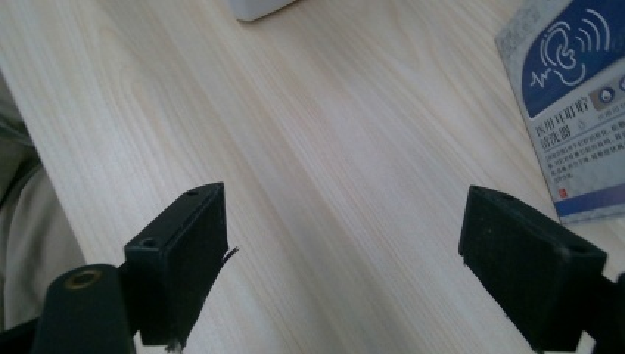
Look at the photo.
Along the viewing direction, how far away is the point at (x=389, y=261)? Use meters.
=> 0.183 m.
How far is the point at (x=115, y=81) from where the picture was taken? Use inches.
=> 8.2 in.
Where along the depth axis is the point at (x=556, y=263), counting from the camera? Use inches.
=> 2.6 in.
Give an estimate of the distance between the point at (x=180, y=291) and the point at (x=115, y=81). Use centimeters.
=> 19.2 cm.
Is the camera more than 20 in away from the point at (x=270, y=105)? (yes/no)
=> No.
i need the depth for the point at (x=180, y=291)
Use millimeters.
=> 71 mm.
